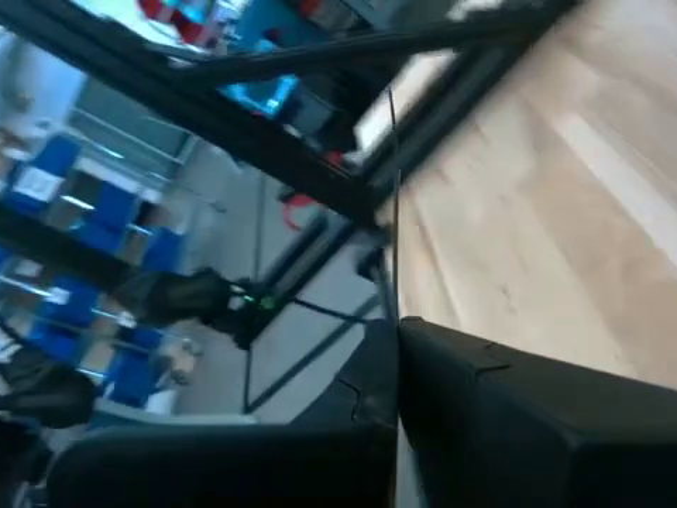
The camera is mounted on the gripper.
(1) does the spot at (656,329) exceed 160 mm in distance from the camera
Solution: Yes.
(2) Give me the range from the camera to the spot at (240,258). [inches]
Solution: 125.7 in.
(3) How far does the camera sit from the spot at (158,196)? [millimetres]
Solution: 4405 mm.
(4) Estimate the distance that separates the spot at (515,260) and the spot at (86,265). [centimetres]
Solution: 48.5 cm.
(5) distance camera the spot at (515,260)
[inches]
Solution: 12.2 in.
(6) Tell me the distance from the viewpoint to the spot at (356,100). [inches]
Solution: 95.9 in.
